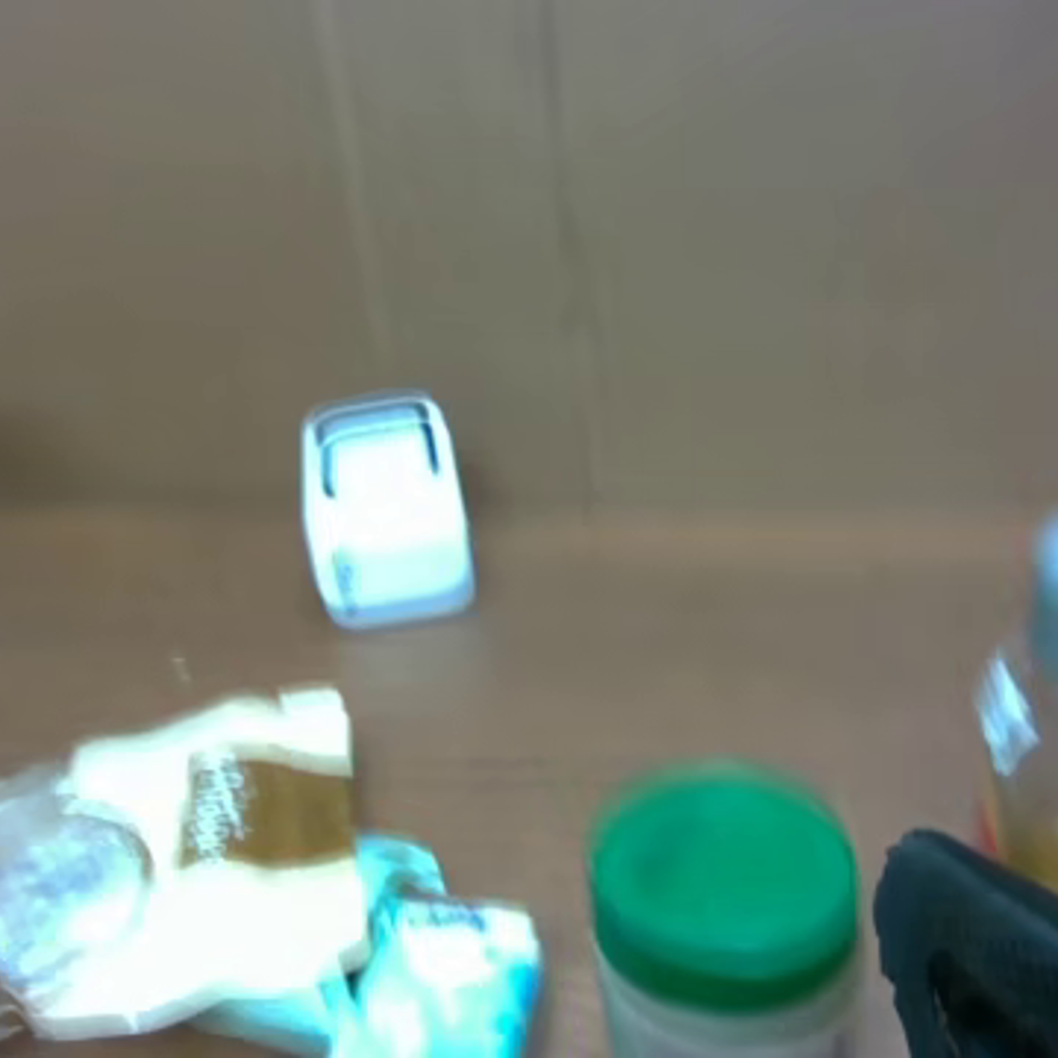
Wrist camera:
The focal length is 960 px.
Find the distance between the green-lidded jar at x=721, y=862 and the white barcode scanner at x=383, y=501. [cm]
approximately 34.3cm

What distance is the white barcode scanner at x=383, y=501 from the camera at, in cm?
approximately 54.9cm

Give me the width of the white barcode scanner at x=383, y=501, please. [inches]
approximately 3.6in

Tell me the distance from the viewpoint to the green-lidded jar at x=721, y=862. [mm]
approximately 234mm

